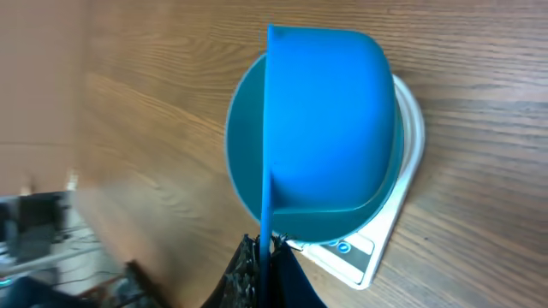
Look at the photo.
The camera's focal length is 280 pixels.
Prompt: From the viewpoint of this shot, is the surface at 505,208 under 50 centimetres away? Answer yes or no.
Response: Yes

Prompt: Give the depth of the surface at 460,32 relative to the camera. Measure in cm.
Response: 24

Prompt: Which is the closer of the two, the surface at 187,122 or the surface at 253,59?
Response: surface at 253,59

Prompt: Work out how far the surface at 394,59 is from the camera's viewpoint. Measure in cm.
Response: 27

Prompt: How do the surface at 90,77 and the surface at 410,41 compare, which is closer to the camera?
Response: surface at 410,41

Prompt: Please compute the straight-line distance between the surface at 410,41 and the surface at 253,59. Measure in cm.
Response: 20

